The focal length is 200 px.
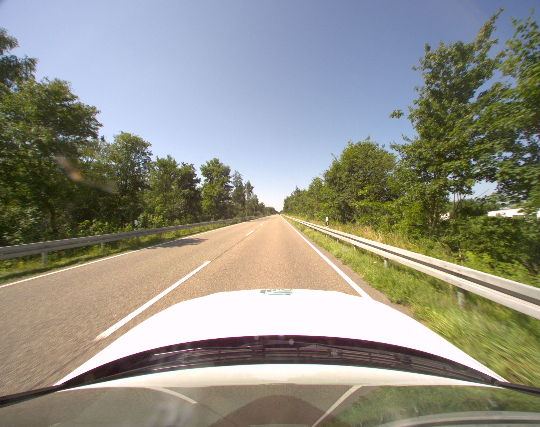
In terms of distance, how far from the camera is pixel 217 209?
4054 cm

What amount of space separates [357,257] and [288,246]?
12.9 ft

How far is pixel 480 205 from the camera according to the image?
22.1 feet

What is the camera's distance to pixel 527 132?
639cm

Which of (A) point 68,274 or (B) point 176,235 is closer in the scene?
(A) point 68,274

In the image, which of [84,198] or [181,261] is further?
[84,198]

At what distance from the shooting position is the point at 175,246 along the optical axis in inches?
386

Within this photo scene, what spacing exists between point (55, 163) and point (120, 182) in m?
33.4

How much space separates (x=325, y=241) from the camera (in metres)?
9.21

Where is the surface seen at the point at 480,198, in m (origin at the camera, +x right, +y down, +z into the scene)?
(6.93, -0.45, 6.77)

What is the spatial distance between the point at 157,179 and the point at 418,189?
105 feet

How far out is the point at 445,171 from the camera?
820 centimetres

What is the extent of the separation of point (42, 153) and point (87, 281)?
33.5ft

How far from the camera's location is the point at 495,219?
21.5ft

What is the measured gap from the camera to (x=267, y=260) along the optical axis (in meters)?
6.57

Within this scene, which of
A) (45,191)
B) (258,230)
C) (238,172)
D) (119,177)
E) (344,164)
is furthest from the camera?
(238,172)

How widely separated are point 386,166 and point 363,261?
15.2 meters

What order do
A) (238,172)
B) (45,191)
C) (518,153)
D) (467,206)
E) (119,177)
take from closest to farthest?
(518,153)
(467,206)
(45,191)
(119,177)
(238,172)

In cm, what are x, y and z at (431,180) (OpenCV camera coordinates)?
(626, -125, 800)

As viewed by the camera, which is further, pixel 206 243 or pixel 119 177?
pixel 119 177

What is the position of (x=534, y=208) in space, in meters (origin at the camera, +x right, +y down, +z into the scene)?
(6.19, -0.09, 4.80)

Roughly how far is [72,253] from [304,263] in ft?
33.4

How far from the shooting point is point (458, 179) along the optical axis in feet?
22.5
